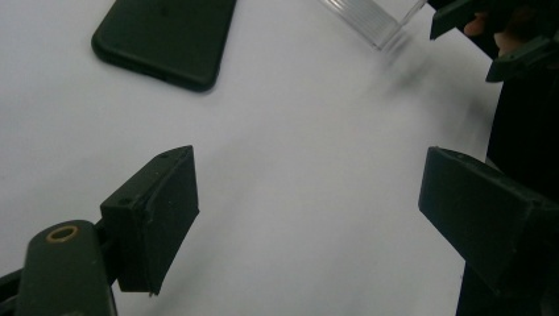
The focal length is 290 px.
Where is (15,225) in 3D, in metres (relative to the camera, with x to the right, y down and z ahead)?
(-0.115, 0.030, 0.124)

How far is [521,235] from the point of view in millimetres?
65

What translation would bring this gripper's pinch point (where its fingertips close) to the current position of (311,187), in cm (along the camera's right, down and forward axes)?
(1.2, 1.8, 8.7)

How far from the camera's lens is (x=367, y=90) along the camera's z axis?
0.919 ft

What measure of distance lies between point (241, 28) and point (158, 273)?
225 millimetres

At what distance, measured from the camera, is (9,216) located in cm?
12.5

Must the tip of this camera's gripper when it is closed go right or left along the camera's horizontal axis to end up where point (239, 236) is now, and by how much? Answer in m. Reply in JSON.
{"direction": "left", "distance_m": 0.033}

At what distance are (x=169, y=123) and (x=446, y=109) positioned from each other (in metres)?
0.301

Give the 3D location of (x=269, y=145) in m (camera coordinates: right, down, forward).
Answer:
(-0.007, -0.009, 0.200)

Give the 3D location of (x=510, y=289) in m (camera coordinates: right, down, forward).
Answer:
(0.057, 0.032, 0.070)

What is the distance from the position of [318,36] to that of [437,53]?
0.651 ft

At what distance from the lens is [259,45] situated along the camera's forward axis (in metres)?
0.245

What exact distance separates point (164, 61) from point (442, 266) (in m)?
0.247

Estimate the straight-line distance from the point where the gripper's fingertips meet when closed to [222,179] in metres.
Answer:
0.077

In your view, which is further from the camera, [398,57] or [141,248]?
[398,57]

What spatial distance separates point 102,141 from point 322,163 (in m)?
0.141

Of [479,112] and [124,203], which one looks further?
[479,112]

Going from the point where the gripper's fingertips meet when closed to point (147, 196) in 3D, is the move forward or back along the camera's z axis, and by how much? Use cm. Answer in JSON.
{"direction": "back", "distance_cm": 4.4}

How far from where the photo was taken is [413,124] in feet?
0.935

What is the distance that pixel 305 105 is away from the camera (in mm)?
234

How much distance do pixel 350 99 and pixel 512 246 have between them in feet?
0.686

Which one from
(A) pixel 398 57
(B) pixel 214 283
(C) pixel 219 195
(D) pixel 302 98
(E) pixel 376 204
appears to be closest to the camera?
(B) pixel 214 283

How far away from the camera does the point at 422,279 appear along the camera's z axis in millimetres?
201

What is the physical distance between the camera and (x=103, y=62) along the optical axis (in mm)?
177

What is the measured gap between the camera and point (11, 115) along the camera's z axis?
143 mm

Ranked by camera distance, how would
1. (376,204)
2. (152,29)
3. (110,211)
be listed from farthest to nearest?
1. (376,204)
2. (152,29)
3. (110,211)

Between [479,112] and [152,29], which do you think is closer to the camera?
[152,29]
